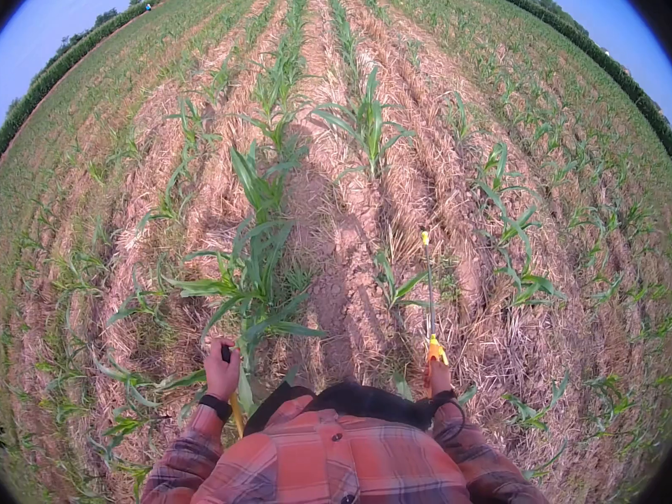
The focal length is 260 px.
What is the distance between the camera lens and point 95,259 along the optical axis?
3.949ft

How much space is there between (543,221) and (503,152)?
63.3cm

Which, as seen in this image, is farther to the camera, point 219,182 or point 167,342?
point 219,182

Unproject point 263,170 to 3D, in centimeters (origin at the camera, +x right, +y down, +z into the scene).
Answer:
(-48.4, -54.7, 162.4)

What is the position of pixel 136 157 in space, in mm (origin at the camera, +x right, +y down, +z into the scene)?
(-1744, -856, 1661)

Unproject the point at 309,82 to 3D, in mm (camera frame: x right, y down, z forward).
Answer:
(-247, -1684, 2149)

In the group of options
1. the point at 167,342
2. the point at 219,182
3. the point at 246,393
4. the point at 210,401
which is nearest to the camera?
the point at 210,401

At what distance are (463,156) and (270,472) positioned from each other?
2114 mm

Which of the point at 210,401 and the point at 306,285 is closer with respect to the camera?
the point at 210,401

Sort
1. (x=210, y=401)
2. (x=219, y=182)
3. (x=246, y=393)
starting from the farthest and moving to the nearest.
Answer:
(x=219, y=182)
(x=246, y=393)
(x=210, y=401)

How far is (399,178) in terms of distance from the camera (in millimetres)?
1555

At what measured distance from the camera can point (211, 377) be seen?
39.0cm

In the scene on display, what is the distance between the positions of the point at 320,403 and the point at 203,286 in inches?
30.42

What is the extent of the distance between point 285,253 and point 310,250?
5.80 inches

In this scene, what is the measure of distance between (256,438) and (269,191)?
1234mm

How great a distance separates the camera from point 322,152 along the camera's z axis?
1630 millimetres

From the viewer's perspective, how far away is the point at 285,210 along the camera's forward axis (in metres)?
1.54

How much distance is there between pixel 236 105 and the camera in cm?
177.7

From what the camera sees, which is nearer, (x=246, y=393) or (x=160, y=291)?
(x=246, y=393)

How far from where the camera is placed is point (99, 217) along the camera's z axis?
4.165 ft

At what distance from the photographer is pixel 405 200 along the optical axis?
5.044 feet

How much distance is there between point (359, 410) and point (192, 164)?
200.7 centimetres

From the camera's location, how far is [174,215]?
4.670 ft
